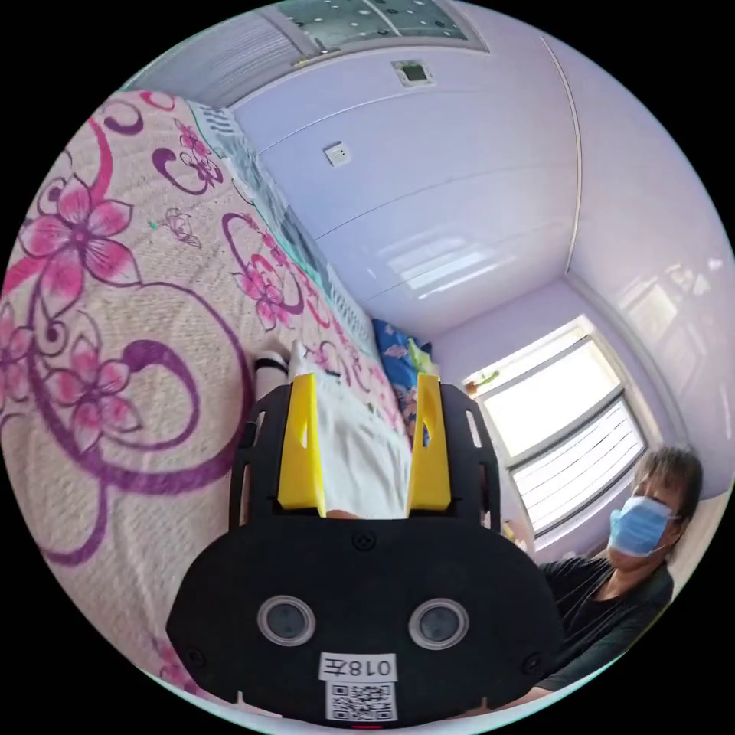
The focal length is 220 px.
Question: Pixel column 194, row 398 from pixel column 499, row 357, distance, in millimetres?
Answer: 2075

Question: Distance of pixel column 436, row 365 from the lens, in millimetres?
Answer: 1832

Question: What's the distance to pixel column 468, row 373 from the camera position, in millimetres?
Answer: 1786

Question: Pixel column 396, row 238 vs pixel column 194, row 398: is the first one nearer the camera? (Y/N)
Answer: N

